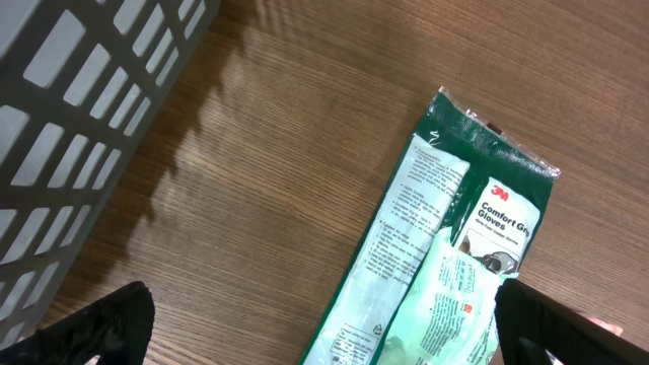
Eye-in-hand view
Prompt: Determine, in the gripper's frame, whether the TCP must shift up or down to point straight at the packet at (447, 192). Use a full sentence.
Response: In the gripper's own frame, the vertical direction toward the packet at (447, 192) is down.

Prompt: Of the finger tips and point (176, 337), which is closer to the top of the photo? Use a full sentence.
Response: The finger tips are nearer the top of the photo than point (176, 337).

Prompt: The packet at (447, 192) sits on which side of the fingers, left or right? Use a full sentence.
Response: Relative to the end effector, the packet at (447, 192) falls on the right.

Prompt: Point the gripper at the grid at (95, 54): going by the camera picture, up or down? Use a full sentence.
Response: To line up on the grid at (95, 54), the camera view shows the gripper should go up.

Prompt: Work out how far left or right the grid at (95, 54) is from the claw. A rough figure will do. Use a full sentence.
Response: To be in line with the grid at (95, 54), the fingertips should slide 9 centimeters left.

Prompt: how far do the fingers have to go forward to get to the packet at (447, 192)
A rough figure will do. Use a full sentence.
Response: The forward distance from the fingertips along the gripper's pointing direction to the packet at (447, 192) is 16 centimeters.

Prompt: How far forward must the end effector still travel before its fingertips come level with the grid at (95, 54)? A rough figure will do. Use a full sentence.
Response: Along the tool axis, the grid at (95, 54) sits beyond the tool tip by 7 centimeters.

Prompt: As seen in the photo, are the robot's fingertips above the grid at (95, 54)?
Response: No.

